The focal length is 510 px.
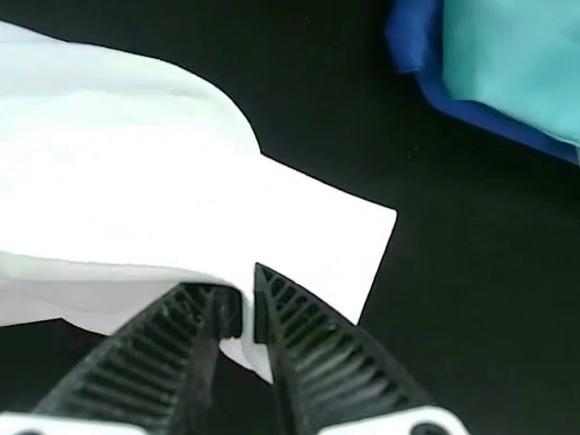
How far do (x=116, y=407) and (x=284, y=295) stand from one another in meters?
0.05

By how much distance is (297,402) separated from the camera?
3.43 inches

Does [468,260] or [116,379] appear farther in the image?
[468,260]

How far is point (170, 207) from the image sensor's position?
138 millimetres

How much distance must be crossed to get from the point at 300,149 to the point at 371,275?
0.07 metres

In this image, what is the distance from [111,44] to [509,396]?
0.26m

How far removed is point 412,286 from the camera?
25.3cm

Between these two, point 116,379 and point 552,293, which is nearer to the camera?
point 116,379

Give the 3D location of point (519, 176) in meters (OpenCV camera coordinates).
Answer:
(0.117, -0.021, 0.264)

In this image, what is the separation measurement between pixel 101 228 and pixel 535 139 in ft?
0.66

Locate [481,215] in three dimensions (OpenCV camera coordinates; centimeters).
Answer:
(9.6, -0.1, 26.0)

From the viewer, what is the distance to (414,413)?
0.08 metres

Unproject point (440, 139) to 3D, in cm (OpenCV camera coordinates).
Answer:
(7.6, -4.0, 25.9)

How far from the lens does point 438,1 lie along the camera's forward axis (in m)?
0.23

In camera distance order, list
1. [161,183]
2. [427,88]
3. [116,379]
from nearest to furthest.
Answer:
1. [116,379]
2. [161,183]
3. [427,88]

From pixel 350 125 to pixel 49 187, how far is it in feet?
0.51

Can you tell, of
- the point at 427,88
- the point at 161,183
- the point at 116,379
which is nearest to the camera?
the point at 116,379

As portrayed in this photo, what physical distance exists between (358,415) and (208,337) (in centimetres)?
4.0

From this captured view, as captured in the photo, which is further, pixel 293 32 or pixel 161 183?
pixel 293 32

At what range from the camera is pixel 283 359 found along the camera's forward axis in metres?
0.10

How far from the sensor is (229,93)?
247 millimetres

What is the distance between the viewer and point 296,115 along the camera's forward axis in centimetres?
25.1

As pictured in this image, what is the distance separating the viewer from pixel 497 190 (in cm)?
26.2
